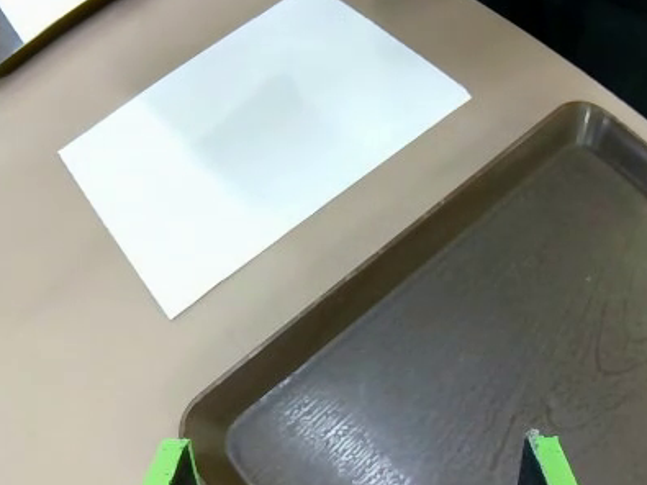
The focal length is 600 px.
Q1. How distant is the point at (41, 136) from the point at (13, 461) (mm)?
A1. The distance is about 327 mm.

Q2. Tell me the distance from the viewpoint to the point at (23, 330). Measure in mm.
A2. Around 465 mm.

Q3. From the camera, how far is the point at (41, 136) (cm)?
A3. Somewhere near 56.8 cm.

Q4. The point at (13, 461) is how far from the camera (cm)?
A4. It's 40.8 cm away.

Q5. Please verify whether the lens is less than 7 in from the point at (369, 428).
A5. No.

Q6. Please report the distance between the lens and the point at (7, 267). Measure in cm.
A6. About 50.2 cm from the camera.

